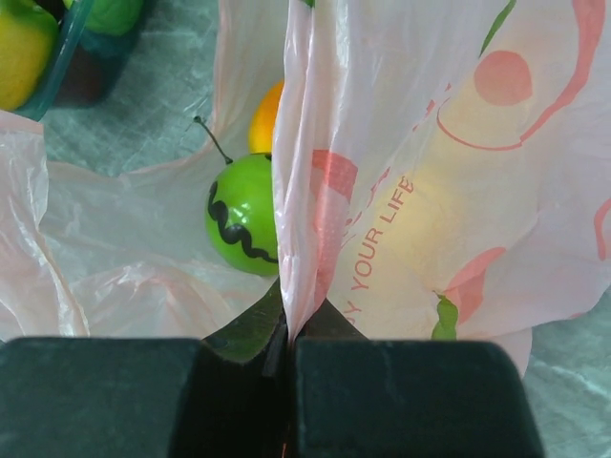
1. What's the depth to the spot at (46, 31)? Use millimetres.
Depth: 291 mm.
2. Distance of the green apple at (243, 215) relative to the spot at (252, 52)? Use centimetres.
My estimate is 16.7 cm.
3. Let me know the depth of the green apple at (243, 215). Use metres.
The camera is 0.235 m from the green apple at (243, 215).
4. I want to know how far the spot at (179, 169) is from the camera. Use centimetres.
That's 36.2 cm.
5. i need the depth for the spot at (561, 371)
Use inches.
The depth is 10.6 in.
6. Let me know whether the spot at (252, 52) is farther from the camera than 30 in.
nope
